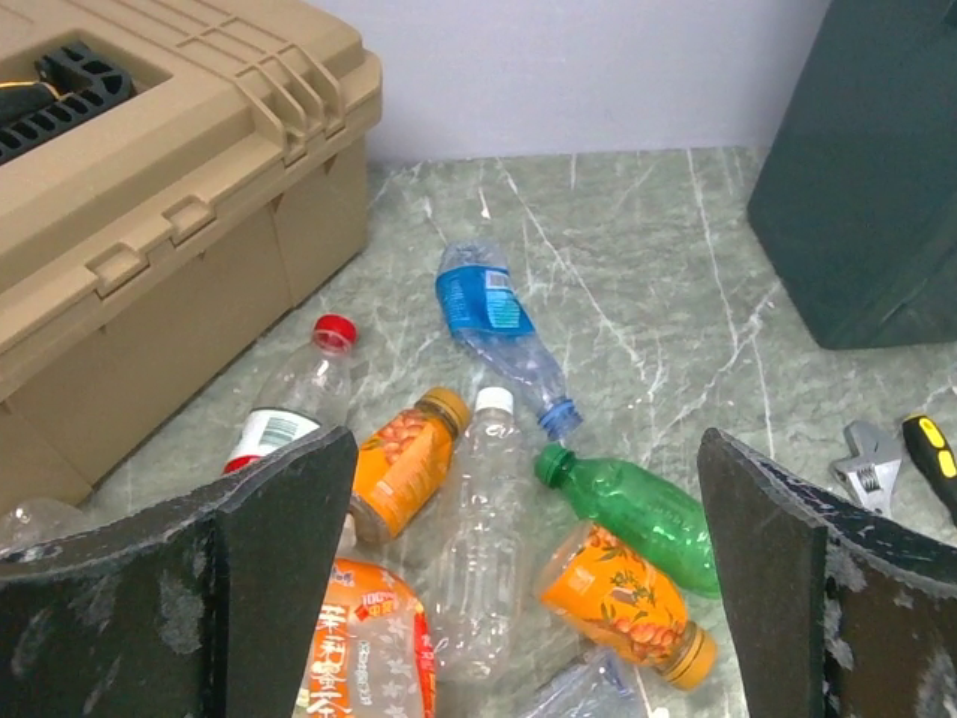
- Could a small leftward step, from the camera's view, help line the gripper up with the red-capped bottle @ 304,397?
1) no 2) yes
- 2)
- If the image were rotated 180 degrees, which side would the red-capped bottle @ 304,397 be on, left or right?
1) right 2) left
- 1)
